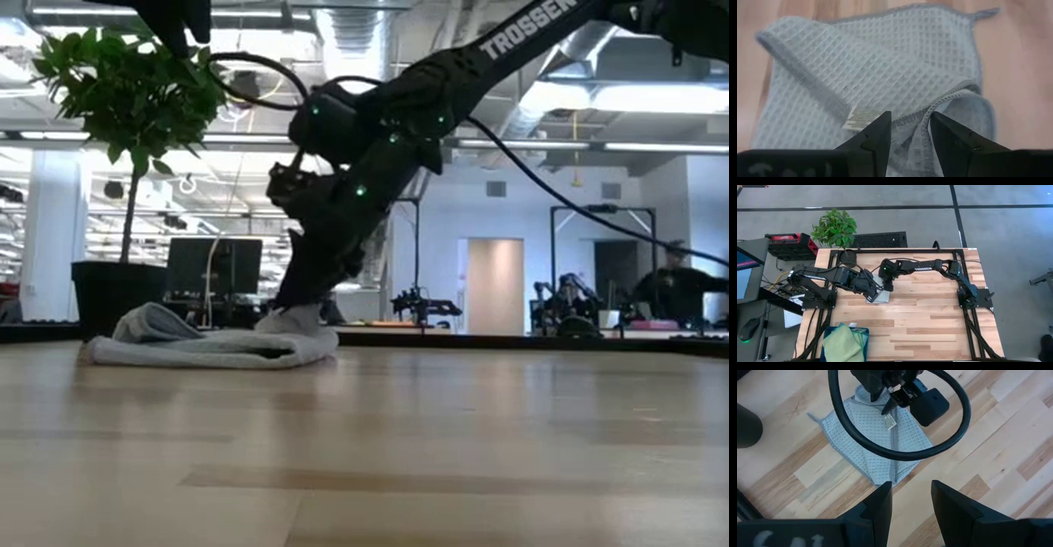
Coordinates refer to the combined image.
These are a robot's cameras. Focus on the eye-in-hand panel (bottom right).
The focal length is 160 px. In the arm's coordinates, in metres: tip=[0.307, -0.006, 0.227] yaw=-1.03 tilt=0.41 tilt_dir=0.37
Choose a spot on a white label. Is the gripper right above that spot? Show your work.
White label: pixel (890, 419)
Spot straight below the gripper: (893, 475)
Error right in the picture ~ -0.006 m
Error up in the picture ~ 0.118 m
Picture right, in the arm's axes = (cos(yaw), sin(yaw)) = (cos(-1.03), sin(-1.03)) = (0.515, -0.857)
Picture up, in the arm's axes = (-sin(yaw), cos(yaw)) = (0.857, 0.515)
Move = error right * picture right + error up * picture up = -0.006 * (0.515, -0.857) + 0.118 * (0.857, 0.515) = (0.098, 0.066) m
Goal = tip + move = (0.307, -0.006) + (0.098, 0.066) = (0.405, 0.060) m
Distance to move = sqrt(0.098**2 + 0.066**2) = 0.118 m
Lined up (within 0.02 m)? 0.118 >= 0.02, so no
